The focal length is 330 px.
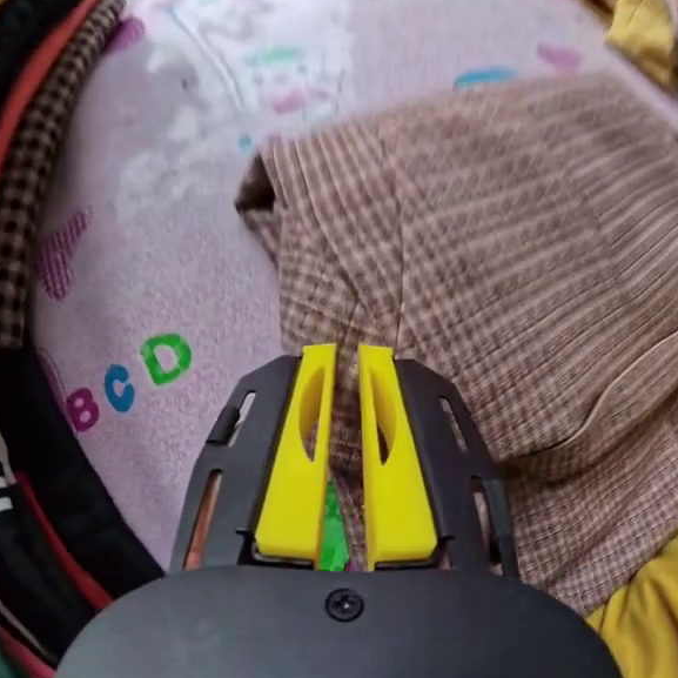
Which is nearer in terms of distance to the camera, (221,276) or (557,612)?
(557,612)

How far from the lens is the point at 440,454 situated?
0.080 metres

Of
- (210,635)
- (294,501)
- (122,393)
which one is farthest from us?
(122,393)

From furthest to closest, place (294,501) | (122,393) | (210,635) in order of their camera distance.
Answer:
(122,393), (294,501), (210,635)

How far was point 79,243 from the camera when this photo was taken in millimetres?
240

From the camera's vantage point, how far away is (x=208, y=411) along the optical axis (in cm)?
22.4

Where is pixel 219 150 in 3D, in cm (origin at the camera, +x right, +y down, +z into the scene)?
(-10.4, -16.4, 25.1)

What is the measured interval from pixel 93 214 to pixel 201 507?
304 mm

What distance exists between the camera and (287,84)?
0.262 metres

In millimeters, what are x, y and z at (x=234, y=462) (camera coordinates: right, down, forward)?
(-26, 31, 76)

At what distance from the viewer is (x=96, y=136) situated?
253 mm

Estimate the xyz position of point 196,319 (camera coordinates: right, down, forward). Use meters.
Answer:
(-0.106, -0.016, 0.232)

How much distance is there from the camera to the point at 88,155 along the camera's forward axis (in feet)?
0.820

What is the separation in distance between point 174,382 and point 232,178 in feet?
0.558

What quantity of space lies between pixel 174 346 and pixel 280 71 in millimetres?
281

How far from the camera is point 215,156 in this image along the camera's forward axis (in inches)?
9.84

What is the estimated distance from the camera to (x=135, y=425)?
8.82 inches

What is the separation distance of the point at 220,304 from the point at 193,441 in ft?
0.337

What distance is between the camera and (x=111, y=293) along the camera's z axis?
0.234m

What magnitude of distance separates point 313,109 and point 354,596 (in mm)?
329

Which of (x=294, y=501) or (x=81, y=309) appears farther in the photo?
(x=81, y=309)

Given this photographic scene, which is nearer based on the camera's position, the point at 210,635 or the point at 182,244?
the point at 210,635

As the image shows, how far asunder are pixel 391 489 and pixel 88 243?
31.5cm
